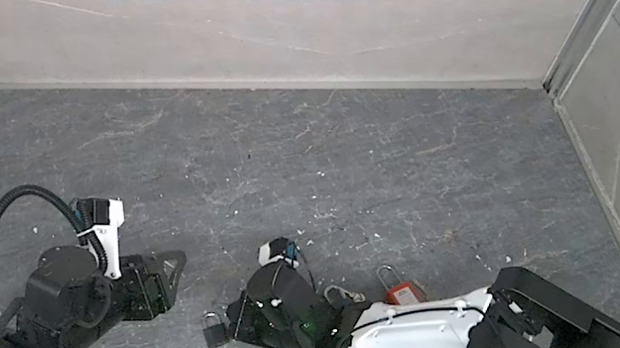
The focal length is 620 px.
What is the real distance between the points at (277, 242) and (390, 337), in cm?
27.9
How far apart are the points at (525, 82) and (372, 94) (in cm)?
33.0
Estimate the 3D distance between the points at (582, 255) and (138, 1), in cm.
85.8
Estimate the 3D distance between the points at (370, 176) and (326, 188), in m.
0.08
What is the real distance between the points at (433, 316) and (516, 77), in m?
0.85
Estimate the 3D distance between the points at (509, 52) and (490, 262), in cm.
45.2
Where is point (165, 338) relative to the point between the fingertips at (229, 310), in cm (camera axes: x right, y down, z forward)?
-9.3, 3.9, -0.9
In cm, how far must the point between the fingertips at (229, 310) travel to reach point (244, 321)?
10.6
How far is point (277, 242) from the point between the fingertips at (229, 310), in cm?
13.3
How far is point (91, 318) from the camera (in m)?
0.62
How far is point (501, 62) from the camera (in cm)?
124.0
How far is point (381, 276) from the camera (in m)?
0.96
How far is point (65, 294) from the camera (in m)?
0.59
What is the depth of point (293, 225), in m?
1.03
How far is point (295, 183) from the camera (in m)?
1.09
